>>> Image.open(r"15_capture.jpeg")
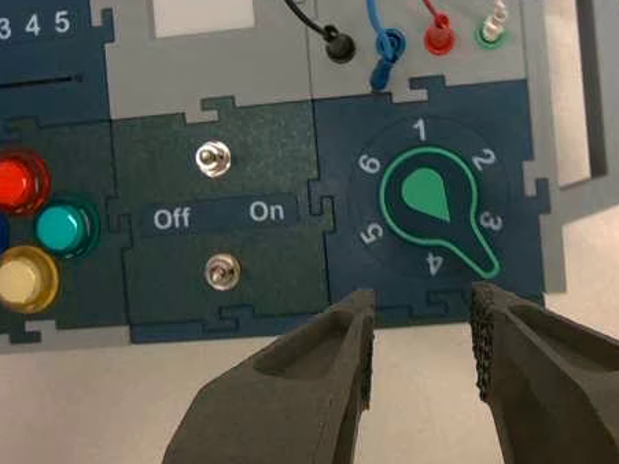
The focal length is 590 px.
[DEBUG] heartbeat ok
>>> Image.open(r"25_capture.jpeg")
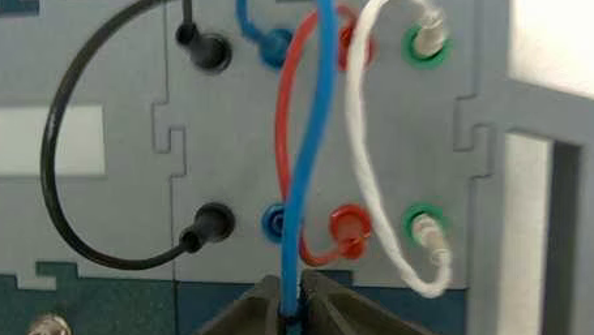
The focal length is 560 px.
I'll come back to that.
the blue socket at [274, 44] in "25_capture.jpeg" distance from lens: 17.8 cm.
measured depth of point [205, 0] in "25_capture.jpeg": 18.3 cm.
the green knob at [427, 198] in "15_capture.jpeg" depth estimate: 24.5 cm.
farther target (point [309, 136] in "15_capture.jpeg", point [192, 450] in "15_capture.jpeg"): Point [309, 136] in "15_capture.jpeg".
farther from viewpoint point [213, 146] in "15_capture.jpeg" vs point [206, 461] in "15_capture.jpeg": Point [213, 146] in "15_capture.jpeg".
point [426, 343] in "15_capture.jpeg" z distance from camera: 35.6 cm.
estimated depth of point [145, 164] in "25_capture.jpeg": 19.1 cm.
